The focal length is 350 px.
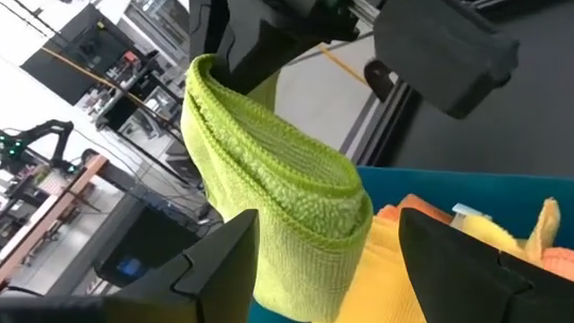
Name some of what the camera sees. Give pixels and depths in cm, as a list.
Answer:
- orange towel (568, 259): 11.8 cm
- golden yellow towel (383, 280): 18.3 cm

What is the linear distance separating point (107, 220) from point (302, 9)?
96.01 inches

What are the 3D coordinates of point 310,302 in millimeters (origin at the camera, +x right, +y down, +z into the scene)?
(9, 53, 129)

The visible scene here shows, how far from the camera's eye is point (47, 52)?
2576 millimetres

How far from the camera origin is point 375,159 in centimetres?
35.7

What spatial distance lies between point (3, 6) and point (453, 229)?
135.79 inches

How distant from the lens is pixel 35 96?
8.617 feet

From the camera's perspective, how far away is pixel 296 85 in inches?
122.31

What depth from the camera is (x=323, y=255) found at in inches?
4.52

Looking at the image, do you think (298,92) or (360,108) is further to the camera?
(298,92)

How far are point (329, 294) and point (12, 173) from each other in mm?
3155

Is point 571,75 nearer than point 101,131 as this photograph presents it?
Yes

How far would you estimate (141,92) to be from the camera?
278.0 centimetres

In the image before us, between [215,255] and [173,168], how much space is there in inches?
126.38

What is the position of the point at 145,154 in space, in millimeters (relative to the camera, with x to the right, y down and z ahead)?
(-1218, -64, 3011)

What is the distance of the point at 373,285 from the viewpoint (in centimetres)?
18.4

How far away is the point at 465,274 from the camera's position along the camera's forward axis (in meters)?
0.070

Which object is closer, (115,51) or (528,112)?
(528,112)
